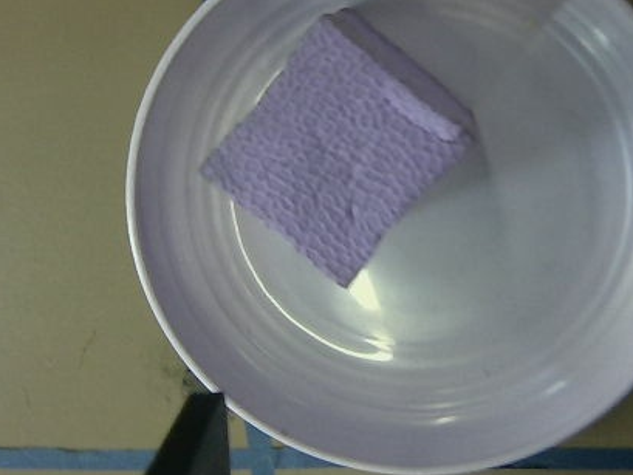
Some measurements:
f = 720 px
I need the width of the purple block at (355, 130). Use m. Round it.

It measures about 0.06 m.

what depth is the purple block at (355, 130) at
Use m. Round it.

I'd say 0.24 m.

